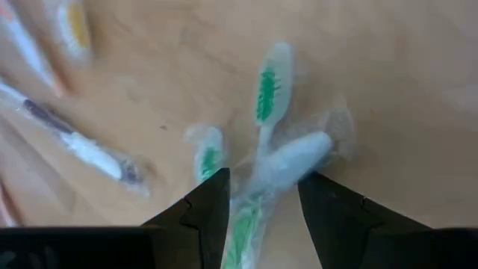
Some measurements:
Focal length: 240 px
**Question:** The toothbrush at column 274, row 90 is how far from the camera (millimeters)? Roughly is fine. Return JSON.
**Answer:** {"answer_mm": 97}

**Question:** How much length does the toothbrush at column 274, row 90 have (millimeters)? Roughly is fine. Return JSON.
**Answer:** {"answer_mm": 47}

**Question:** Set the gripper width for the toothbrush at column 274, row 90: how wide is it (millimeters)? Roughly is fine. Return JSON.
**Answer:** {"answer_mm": 13}

